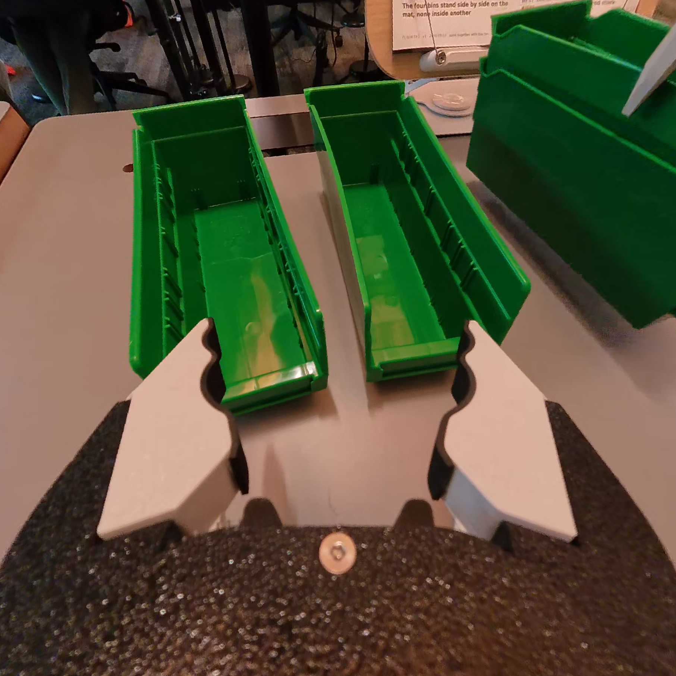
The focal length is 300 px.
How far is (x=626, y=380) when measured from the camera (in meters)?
0.256

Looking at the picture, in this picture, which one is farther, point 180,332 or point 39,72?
point 39,72

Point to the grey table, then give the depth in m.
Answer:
[59, 259], 0.336 m

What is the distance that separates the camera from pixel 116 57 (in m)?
2.404

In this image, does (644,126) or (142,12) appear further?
(142,12)

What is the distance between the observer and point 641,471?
0.219 m

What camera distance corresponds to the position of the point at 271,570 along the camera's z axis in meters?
0.047

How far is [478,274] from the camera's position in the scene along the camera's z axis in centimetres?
22.1

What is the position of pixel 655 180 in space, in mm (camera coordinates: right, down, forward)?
(210, -104, 202)

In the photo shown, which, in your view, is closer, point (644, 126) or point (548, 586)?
point (548, 586)

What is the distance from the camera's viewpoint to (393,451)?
22.9 centimetres

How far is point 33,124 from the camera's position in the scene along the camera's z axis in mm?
1873

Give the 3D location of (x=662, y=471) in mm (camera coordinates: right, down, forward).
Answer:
(240, 100, 218)

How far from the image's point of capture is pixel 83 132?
18.55 inches

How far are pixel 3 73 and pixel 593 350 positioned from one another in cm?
301.6

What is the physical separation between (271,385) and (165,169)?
0.906 ft

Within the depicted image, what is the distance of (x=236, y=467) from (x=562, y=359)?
0.977 ft
